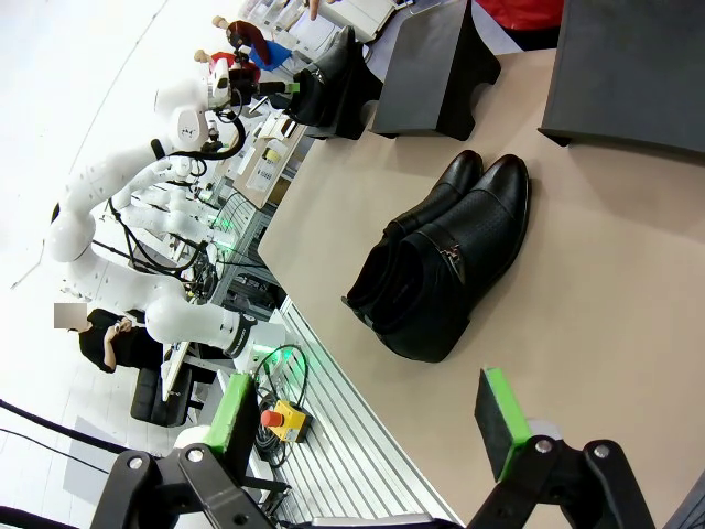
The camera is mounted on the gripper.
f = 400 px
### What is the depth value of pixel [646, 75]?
approx. 10.5 in

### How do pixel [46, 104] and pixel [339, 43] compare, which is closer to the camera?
pixel [339, 43]

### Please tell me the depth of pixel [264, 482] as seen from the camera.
approx. 29.0 in

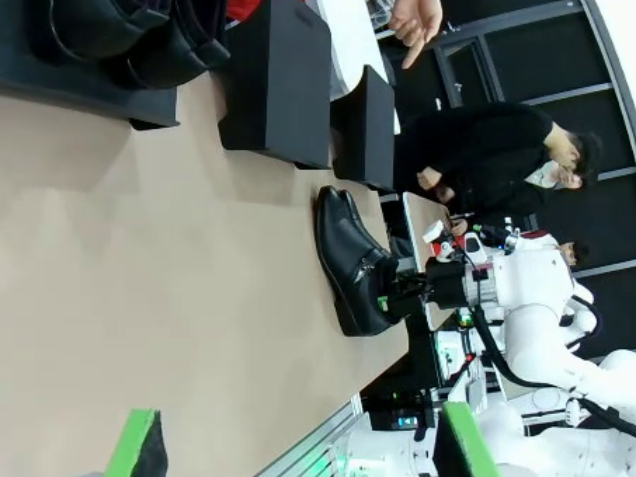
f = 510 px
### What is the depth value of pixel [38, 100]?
approx. 15.4 in

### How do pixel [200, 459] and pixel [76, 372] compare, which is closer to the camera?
pixel [76, 372]

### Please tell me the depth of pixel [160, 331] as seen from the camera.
approx. 19.2 in

